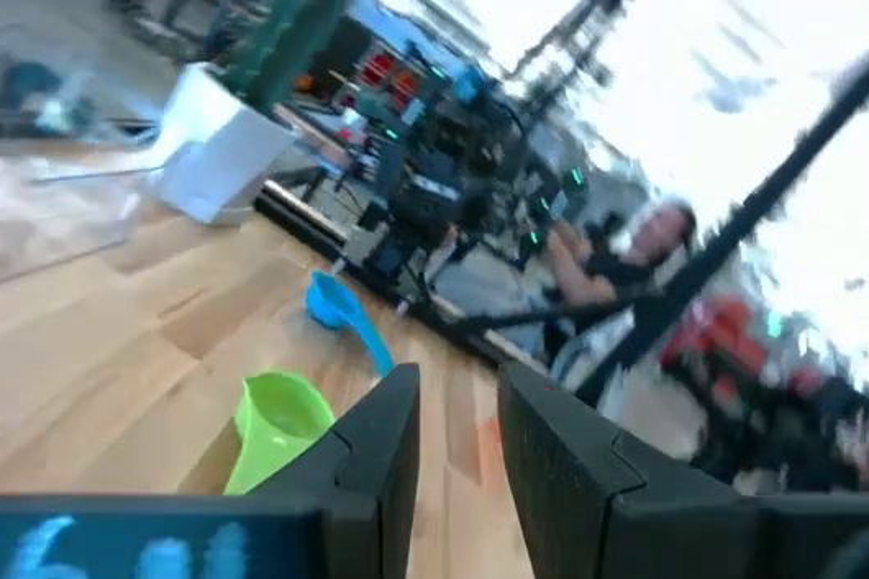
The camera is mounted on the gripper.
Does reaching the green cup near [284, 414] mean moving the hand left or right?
Left, I think.

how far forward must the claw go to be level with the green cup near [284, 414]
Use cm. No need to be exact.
Close to 24 cm.

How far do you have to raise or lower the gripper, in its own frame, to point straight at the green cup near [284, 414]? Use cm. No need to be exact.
You'd move 16 cm down.

